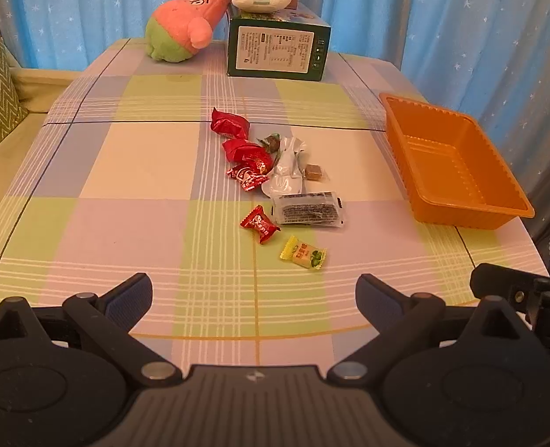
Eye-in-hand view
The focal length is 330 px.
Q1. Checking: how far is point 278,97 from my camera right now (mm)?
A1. approx. 577mm

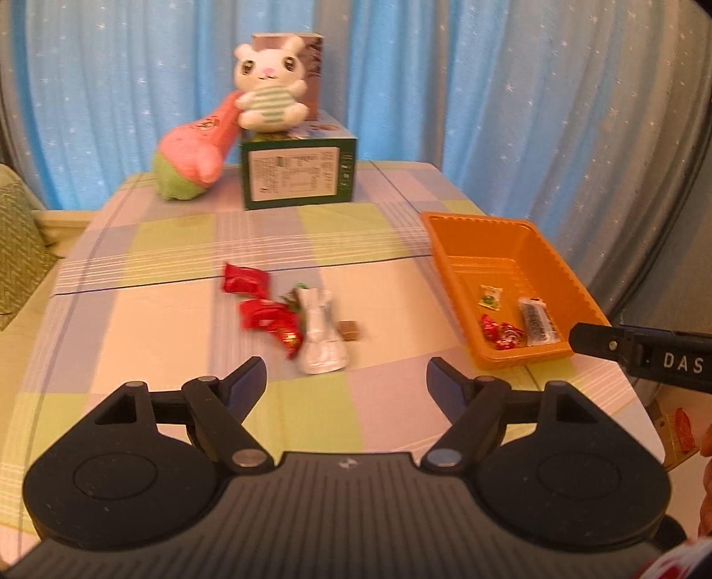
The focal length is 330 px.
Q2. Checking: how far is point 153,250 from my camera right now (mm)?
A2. approx. 460mm

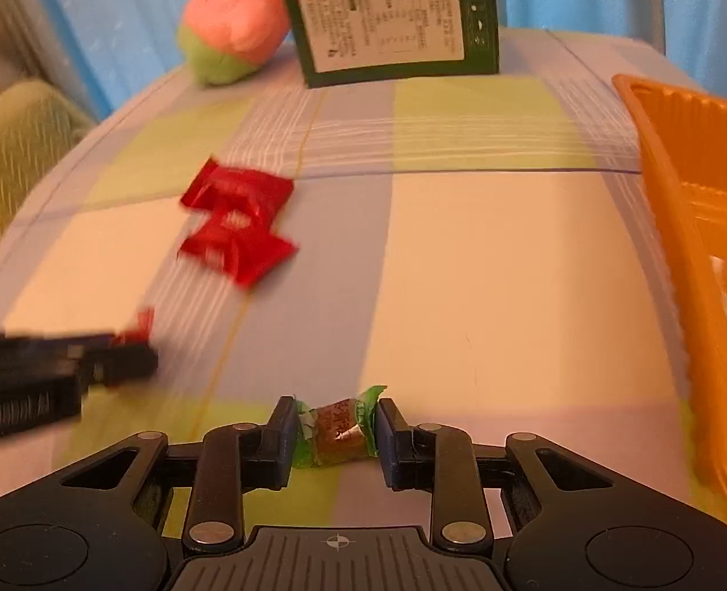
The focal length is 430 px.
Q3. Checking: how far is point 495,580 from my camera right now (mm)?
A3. approx. 46mm

